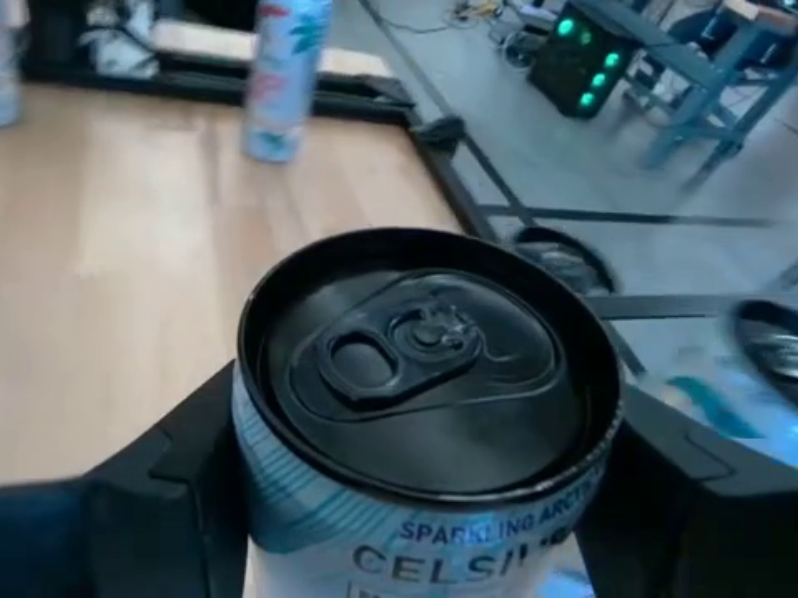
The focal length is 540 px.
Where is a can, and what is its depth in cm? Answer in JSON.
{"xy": [429, 387], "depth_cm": 8.7}
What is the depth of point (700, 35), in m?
2.729
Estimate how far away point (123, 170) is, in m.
0.454
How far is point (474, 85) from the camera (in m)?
3.099
